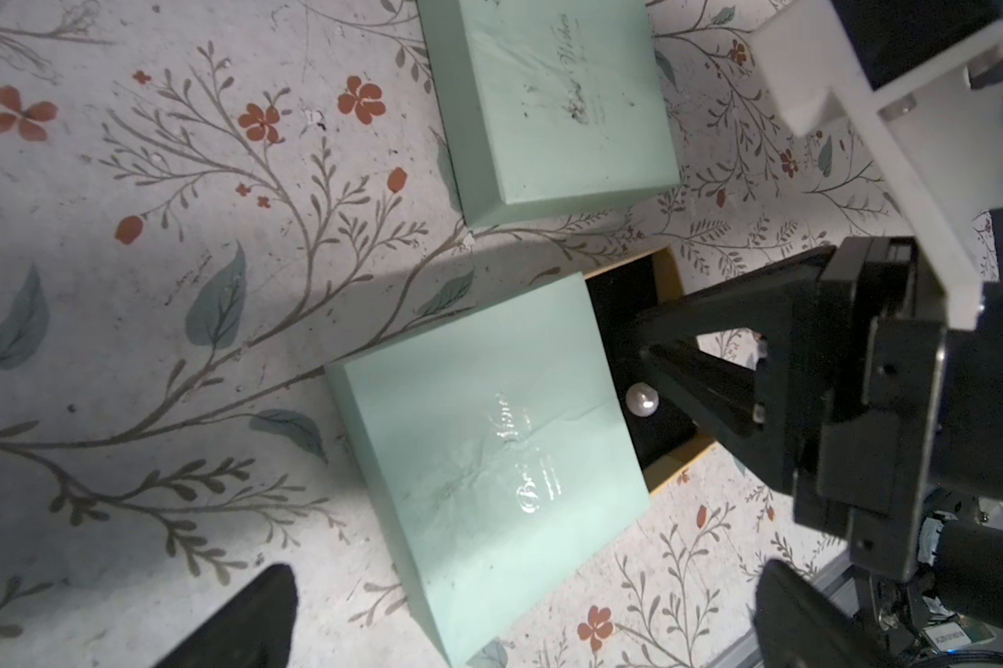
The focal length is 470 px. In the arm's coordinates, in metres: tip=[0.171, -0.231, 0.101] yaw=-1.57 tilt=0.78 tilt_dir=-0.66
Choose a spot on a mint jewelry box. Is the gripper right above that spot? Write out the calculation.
Mint jewelry box: at (492, 454)
Where the gripper would land: (433, 523)
Offset right in the picture ≈ 0.019 m
Offset up in the picture ≈ 0.017 m
Picture right, in the arm's axes = (cos(yaw), sin(yaw)) = (cos(-1.57), sin(-1.57)) = (0.001, -1.000)
Picture up, in the arm's axes = (-sin(yaw), cos(yaw)) = (1.000, 0.001)
Move = offset right × picture right + offset up × picture up = 0.019 × (0.001, -1.000) + 0.017 × (1.000, 0.001) = (0.017, -0.019) m
Goal = tip + move = (0.171, -0.231) + (0.017, -0.019) = (0.188, -0.250) m
Distance to move = √(0.017² + (-0.019)²) = 0.025 m
Lined up (within 0.02 m)? 0.025 ≥ 0.02, so no
